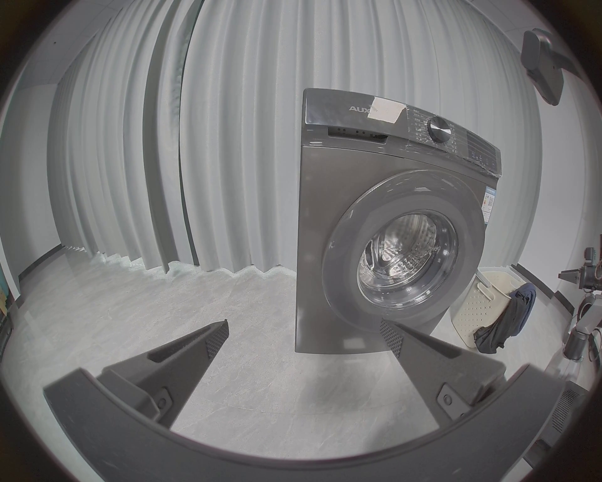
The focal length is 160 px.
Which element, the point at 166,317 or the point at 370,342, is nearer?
the point at 370,342

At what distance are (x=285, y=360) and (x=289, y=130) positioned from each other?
1043 mm

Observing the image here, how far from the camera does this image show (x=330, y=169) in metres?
0.309

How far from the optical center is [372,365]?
0.530 m

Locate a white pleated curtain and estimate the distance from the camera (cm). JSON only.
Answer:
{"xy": [251, 156], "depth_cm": 78.7}

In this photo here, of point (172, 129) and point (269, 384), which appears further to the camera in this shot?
point (172, 129)

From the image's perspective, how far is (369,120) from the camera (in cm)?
25.6

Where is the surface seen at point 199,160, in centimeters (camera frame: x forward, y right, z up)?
(78.9, -57.8, 45.6)

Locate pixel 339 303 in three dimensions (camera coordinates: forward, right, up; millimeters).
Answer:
(414, 103, -168)

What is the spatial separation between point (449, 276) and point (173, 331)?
3.688 feet

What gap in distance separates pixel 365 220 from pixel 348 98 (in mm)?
251

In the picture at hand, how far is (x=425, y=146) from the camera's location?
0.869ft

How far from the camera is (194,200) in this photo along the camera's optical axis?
85.3 centimetres

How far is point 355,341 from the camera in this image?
52.9 centimetres

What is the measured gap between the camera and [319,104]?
0.832 feet

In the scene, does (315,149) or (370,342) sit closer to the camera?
(315,149)

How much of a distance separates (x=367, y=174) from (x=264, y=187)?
0.669m

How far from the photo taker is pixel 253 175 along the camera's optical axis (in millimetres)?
828
